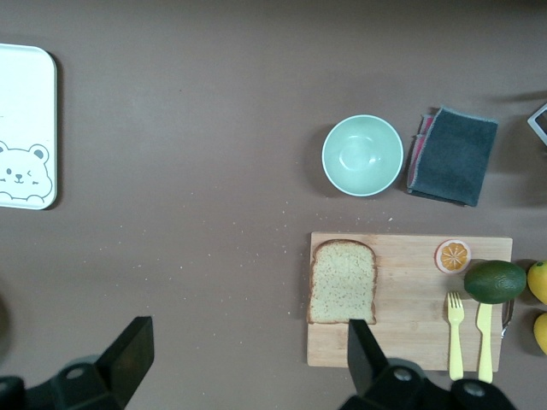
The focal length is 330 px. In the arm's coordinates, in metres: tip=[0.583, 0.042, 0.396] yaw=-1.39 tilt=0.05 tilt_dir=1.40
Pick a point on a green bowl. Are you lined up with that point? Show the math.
Green bowl: pixel (363, 145)
Going straight down, the gripper lands at: (278, 218)
Offset right in the image: about 0.136 m
Offset up in the image: about 0.119 m
Image right, in the arm's axes = (cos(yaw), sin(yaw)) = (cos(-1.39), sin(-1.39)) = (0.180, -0.984)
Image up, in the arm's axes = (-sin(yaw), cos(yaw)) = (0.984, 0.180)
Move = offset right * image right + offset up * image up = 0.136 * (0.180, -0.984) + 0.119 * (0.984, 0.180) = (0.142, -0.112) m
New position = tip + move = (0.583, 0.042) + (0.142, -0.112) = (0.725, -0.070) m
Distance to move = sqrt(0.142^2 + (-0.112)^2) = 0.181 m
Lined up (within 0.02 m)? 0.181 >= 0.02, so no
